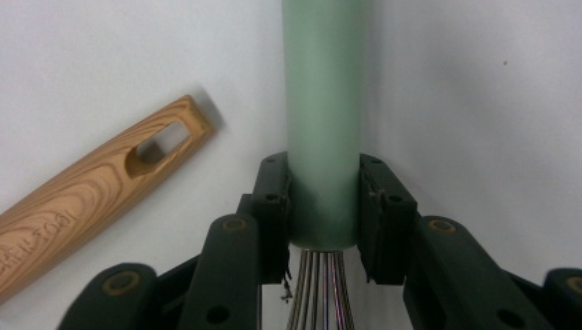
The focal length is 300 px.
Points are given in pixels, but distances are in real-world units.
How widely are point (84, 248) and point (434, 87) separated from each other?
0.480 ft

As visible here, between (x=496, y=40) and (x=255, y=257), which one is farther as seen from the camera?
(x=496, y=40)

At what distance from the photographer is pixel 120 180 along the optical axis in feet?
0.31

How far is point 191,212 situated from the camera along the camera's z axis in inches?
4.49

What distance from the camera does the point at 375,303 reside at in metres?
0.12

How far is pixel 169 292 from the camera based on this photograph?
2.51 inches

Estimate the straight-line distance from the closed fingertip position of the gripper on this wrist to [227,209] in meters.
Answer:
0.04

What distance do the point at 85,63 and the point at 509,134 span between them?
0.510 ft

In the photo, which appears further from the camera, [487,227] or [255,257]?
[487,227]

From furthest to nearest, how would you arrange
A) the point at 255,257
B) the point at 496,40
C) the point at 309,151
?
the point at 496,40
the point at 309,151
the point at 255,257

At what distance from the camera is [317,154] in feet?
0.27

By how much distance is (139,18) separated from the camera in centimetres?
10.4

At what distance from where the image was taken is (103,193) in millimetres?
95

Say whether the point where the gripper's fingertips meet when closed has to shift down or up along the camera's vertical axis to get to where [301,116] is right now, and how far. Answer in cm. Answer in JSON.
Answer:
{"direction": "up", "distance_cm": 2.0}

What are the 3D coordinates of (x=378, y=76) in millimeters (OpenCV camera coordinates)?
(31, -31, 105)

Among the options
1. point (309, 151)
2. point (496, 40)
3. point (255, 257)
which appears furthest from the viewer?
point (496, 40)

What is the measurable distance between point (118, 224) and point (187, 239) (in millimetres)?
27

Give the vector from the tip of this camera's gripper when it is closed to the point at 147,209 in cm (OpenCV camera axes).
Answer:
(-6.4, 1.1, 0.2)

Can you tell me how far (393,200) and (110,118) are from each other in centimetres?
10.1

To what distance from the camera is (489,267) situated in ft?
0.19

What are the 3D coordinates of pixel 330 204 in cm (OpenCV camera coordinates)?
(1.1, 1.1, 8.5)

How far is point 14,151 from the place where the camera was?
11.1 cm

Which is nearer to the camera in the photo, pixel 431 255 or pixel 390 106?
pixel 431 255

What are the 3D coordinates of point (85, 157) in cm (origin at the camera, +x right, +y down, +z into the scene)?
(-6.6, -0.2, 9.6)

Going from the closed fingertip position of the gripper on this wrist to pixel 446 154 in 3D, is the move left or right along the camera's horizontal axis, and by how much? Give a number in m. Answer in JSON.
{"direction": "right", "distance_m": 0.049}

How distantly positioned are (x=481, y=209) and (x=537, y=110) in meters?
0.04

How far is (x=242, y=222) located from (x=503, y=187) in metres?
0.10
